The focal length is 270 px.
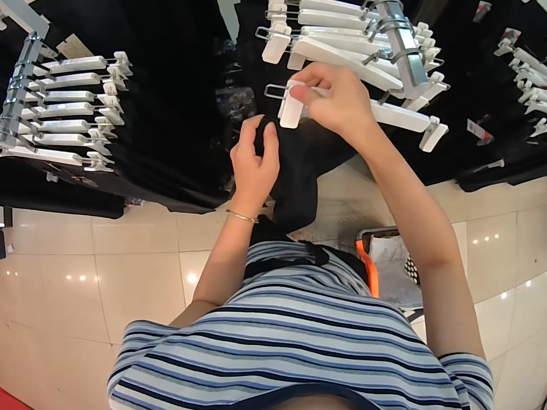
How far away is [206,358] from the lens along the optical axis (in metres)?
0.199

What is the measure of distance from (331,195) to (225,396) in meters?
1.457

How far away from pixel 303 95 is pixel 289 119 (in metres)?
0.046

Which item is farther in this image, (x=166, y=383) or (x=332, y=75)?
(x=332, y=75)

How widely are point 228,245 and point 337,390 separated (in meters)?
0.257

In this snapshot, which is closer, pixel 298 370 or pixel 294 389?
pixel 294 389

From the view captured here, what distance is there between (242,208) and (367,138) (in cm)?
19.3

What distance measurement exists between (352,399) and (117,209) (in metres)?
1.569

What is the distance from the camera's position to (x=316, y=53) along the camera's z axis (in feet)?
1.082

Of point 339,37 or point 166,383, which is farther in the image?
point 339,37

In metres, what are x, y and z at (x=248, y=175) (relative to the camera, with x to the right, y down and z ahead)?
(-0.032, -0.038, 0.346)

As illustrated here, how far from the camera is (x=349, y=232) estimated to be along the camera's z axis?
151.9 centimetres

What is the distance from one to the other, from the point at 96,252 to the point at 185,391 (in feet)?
5.633

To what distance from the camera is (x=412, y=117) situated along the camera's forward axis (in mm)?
348

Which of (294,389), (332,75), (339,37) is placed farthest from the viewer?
(339,37)

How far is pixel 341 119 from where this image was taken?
259mm

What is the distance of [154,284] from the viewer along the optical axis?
1.479 meters

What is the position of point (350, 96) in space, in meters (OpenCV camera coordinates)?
(0.078, -0.110, 0.254)

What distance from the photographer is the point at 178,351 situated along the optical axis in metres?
0.203

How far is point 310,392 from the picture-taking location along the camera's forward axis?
17.2 centimetres

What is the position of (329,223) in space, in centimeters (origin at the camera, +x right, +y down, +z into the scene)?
(31.4, 10.5, 152.0)

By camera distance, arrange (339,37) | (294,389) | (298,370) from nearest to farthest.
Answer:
(294,389) < (298,370) < (339,37)

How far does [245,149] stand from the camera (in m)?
0.335
